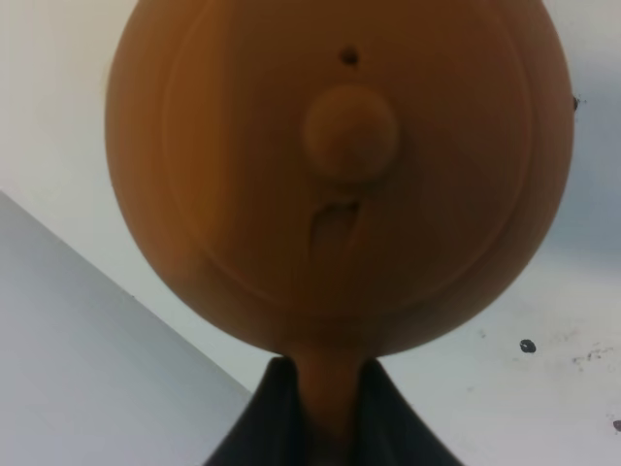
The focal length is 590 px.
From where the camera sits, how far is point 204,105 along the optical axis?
90 millimetres

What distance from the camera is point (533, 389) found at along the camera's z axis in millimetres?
278

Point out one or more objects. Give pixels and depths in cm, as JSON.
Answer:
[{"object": "brown teapot", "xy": [340, 194], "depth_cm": 9.1}, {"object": "lid knob", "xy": [349, 131], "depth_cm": 8.7}]

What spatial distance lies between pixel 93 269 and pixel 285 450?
0.36 metres

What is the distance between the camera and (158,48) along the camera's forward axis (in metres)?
0.09

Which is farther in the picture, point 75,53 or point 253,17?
point 75,53

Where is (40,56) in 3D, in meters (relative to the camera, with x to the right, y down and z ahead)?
(-0.133, -0.087, 0.288)

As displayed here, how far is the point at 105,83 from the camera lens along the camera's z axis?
0.28 metres

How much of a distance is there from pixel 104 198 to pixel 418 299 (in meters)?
0.28

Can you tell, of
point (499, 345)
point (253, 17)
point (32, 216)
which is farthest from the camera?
point (32, 216)

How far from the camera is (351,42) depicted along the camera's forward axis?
0.284 ft

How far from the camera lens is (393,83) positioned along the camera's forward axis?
8.8 centimetres

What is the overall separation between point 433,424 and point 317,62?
0.29 metres

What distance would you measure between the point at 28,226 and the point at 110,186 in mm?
122

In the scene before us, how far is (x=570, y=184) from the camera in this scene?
201 mm

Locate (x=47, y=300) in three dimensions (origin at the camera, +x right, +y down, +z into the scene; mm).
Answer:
(-186, 45, 413)

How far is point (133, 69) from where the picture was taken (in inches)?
3.78

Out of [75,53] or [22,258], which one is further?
[22,258]
